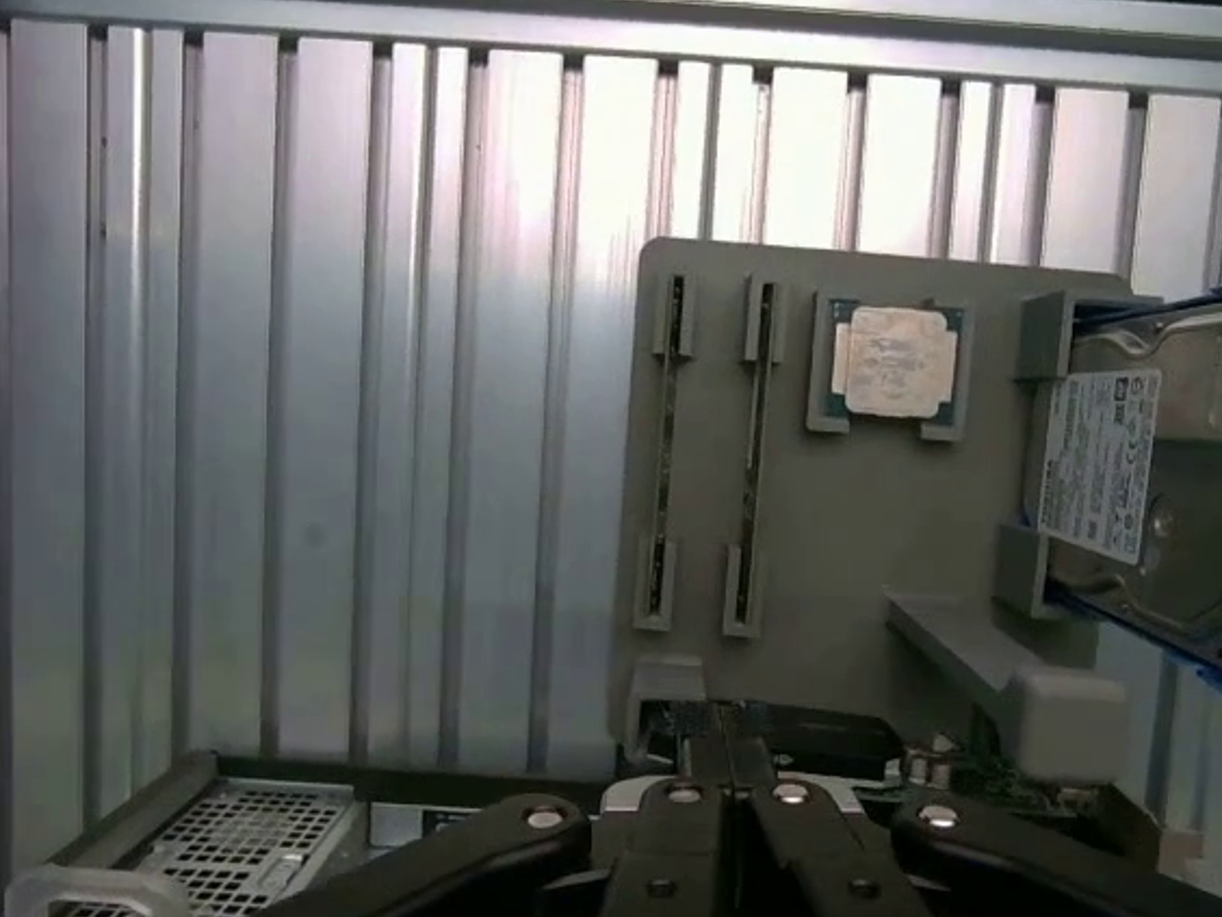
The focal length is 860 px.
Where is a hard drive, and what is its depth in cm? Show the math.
Pixel: (1181, 491)
Edge pixels: (1165, 642), (1214, 301)
Size in pixels = √((1214 - 1165)² + (642 - 301)²) = 345 px
True size ≈ 10.1 cm
Depth = focal length · true size / size in pixels = 860 · 10.1 / 345 = 25.2 cm
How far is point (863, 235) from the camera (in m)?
0.36
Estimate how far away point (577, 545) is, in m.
0.37
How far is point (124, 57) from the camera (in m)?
0.36
